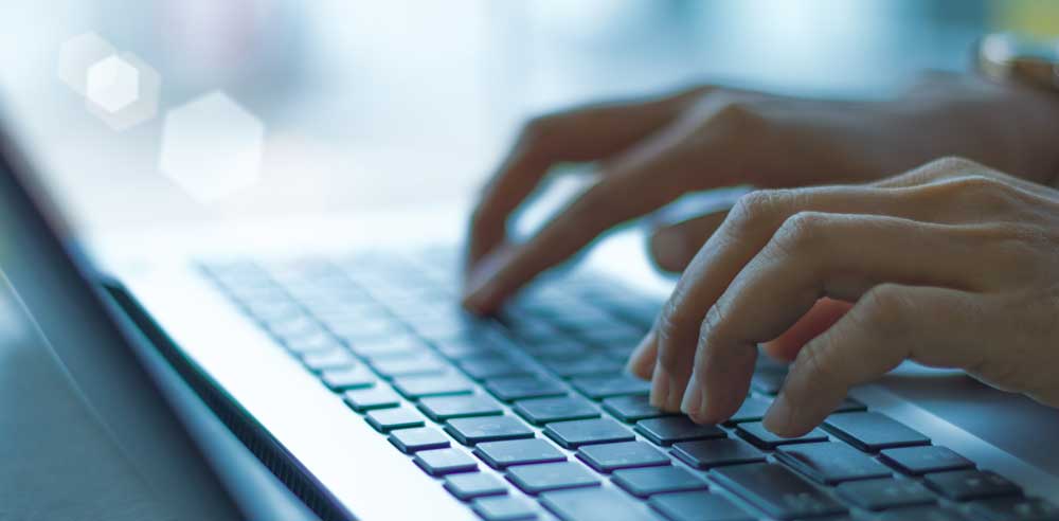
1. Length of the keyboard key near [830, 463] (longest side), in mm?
17 mm, roughly.
